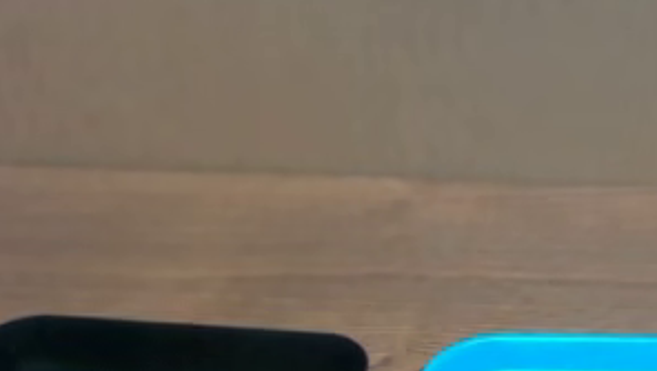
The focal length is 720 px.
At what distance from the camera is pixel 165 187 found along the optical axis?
62.7cm

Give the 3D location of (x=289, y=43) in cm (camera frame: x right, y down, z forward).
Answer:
(-2.7, -11.1, 60.7)

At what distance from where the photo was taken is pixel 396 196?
0.585 m

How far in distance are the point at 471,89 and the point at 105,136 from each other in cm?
31.3

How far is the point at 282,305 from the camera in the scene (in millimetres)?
450

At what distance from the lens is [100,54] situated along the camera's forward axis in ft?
2.112

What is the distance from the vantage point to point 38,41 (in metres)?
0.651

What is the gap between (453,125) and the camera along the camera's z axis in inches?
23.70

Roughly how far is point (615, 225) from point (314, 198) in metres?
0.237

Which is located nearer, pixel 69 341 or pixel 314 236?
pixel 69 341

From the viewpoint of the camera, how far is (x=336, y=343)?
13.39 inches

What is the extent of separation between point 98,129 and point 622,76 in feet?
1.441

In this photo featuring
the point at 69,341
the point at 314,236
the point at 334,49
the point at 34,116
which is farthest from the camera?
the point at 34,116

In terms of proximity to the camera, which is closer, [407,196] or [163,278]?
[163,278]

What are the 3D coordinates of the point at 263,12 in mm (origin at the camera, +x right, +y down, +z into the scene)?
(-47, -133, 603)

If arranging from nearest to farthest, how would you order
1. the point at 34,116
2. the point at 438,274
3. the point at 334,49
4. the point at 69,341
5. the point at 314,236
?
the point at 69,341 → the point at 438,274 → the point at 314,236 → the point at 334,49 → the point at 34,116

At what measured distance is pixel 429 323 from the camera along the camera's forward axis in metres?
0.420

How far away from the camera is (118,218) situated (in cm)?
57.8

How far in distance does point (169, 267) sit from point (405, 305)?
163 mm

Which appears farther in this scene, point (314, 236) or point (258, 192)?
point (258, 192)

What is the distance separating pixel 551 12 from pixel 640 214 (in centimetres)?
17.2

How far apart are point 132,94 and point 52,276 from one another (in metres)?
0.200

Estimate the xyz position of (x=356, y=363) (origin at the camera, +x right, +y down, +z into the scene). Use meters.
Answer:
(0.013, 0.083, 0.335)
